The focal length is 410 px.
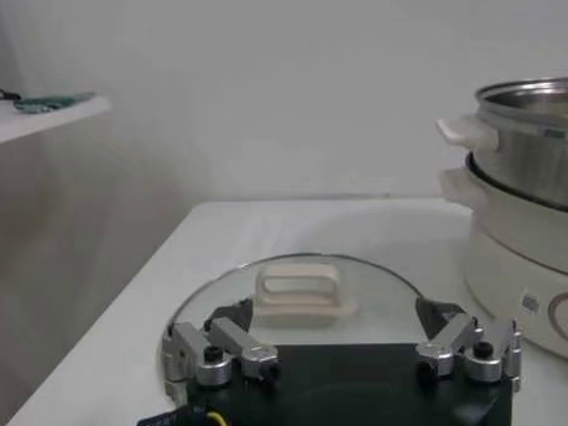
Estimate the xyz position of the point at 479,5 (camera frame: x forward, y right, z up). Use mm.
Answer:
(597, 301, 318)

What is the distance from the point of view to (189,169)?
0.785m

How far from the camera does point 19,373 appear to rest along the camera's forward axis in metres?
1.084

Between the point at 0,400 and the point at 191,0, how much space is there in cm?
114.0

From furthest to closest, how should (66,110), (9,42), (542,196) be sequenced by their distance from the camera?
1. (9,42)
2. (66,110)
3. (542,196)

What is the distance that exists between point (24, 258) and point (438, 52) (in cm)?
93.6

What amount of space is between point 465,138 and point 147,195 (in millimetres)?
631

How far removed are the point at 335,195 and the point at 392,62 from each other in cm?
25.1

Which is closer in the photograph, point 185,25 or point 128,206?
point 185,25

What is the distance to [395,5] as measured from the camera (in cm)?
61.7

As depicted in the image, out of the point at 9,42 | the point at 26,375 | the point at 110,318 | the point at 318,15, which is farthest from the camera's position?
the point at 26,375

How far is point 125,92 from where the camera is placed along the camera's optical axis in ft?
2.442

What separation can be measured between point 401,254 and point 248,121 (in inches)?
14.25

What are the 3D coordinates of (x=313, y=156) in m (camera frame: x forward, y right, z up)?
(0.737, 0.055, 0.102)

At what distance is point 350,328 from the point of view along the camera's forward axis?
424 millimetres

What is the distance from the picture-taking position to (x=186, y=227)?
0.695m

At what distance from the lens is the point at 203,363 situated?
16.0cm

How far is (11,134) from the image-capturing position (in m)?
0.461

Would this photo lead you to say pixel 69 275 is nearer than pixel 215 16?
No

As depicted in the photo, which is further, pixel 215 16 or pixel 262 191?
pixel 262 191

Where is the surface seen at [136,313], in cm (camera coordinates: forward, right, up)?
(48.6, -17.0, -11.7)

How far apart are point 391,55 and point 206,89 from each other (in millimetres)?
321

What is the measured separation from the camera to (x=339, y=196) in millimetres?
758
